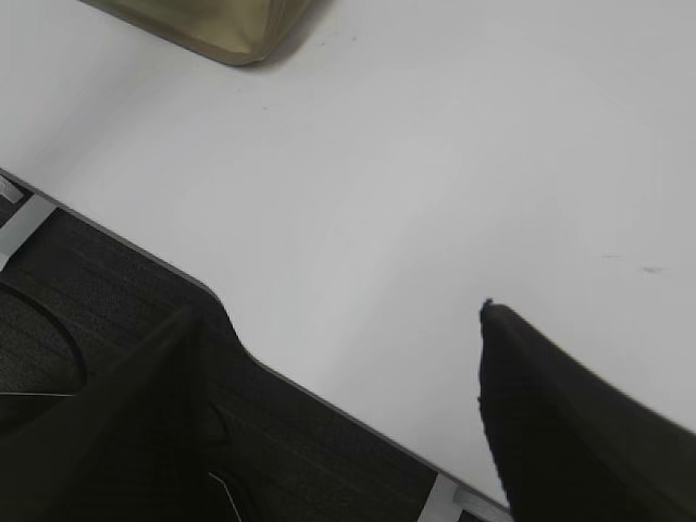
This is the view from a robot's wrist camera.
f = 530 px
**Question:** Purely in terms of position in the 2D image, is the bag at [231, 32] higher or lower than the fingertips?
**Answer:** higher

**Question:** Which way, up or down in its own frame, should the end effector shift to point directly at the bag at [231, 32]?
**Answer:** up

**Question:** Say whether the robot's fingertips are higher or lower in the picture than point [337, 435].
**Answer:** higher

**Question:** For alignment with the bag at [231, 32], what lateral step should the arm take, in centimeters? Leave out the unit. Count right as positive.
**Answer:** -7.3

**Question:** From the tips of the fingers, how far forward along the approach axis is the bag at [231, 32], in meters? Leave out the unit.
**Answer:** 0.301

